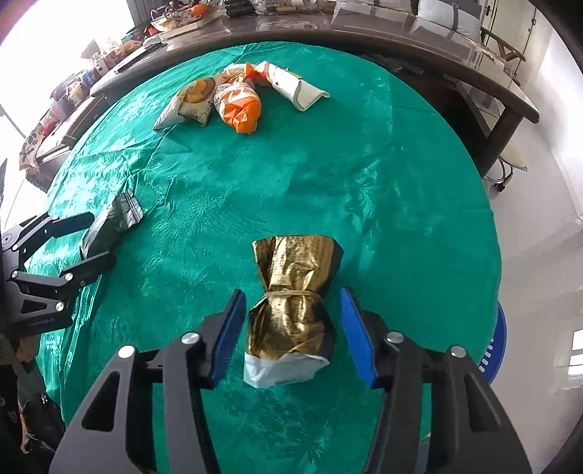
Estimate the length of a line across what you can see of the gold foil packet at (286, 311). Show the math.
Physical span ≈ 3.9 cm
Edges: (252, 309), (328, 314)
Apparent span = √((328 − 252)² + (314 − 309)²) = 76 px
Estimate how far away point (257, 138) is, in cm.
19.8
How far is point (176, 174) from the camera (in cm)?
18.8
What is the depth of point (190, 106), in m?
0.196
